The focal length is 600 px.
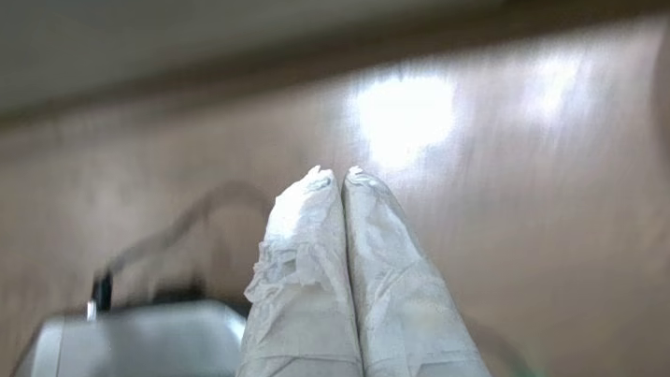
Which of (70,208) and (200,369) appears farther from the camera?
(70,208)

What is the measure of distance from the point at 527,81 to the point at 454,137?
0.133 metres

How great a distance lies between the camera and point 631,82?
34.69 inches

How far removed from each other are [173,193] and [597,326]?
0.704 m

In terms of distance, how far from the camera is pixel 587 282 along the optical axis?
903mm

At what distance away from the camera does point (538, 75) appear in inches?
36.44

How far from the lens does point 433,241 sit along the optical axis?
94.9cm

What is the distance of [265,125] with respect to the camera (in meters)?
0.992

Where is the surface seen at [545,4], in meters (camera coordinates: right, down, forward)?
(0.303, -0.264, 0.910)

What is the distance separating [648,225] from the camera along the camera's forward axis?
2.887 ft

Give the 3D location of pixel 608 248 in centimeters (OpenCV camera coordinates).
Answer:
(39.4, 8.9, 88.9)

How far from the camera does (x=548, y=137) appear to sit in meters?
0.903

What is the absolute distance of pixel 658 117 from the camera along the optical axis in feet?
2.870

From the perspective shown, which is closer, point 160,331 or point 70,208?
point 160,331

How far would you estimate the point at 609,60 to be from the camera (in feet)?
2.961

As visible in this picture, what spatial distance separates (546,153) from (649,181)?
143 mm

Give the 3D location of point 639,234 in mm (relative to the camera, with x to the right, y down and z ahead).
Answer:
(433, 68, 882)

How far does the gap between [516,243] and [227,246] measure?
45.9 centimetres

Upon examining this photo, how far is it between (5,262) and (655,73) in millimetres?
1125

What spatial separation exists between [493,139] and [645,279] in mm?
292
